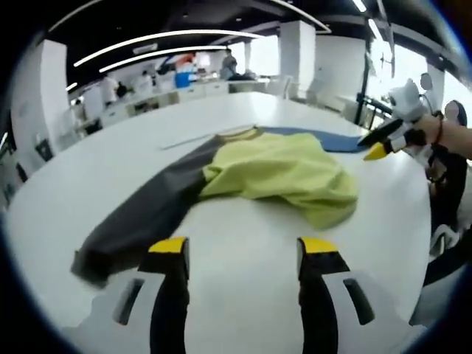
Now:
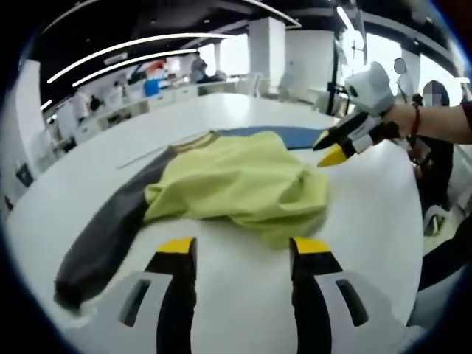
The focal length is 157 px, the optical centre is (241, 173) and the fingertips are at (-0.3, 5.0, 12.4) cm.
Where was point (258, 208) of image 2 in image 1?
[313, 189]
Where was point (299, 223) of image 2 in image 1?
[338, 207]
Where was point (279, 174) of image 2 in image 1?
[325, 167]
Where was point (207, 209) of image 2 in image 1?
[266, 189]
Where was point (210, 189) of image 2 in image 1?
[269, 172]
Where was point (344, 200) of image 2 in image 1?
[370, 201]
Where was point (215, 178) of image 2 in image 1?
[276, 164]
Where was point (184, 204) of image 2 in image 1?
[241, 185]
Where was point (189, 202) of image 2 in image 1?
[247, 183]
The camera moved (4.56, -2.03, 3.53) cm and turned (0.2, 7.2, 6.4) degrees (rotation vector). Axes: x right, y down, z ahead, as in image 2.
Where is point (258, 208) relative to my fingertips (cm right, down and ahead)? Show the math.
Same point in image 1: (313, 189)
Lens distortion: too large to triangulate
Estimated depth ≈ 13.4 cm
Right of the camera = (x - centre x) · depth / focal length = (258 - 241) · 13.4 / 157 = 1.5 cm
Down from the camera = (y - centre y) · depth / focal length = (208 - 173) · 13.4 / 157 = 3.0 cm
Offset = (right, down, depth) - fingertips = (1.5, 3.0, 13.4) - (-0.3, 5.0, 12.4) = (1.8, -2.0, 1.0) cm
Between the fingers? no
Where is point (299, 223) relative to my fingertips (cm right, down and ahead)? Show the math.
Same point in image 1: (338, 207)
Lens distortion: large, but it has little effect on this depth
Corrected for the turn = (338, 207) rotated by (-0.2, -7.2, -6.4) degrees = (316, 196)
Parallax in y = 196 - 223 = -27 px
Pixels from centre = 196 - 173 = 23 px
Depth = (focal length · move down - pixels from centre · move ahead) / parallax = (157 · (-2.03) - 23 · 3.53) / (-27) = (-318.71 - 81.19) / (-27) = -399.9 / (-27) = 14.8 cm
Right of the camera ≈ 5.9 cm
Down from the camera ≈ 5.1 cm
Offset = (right, down, depth) - fingertips = (5.9, 5.1, 14.8) - (-0.3, 5.0, 12.4) = (6.2, 0.1, 2.4) cm
Between the fingers? no
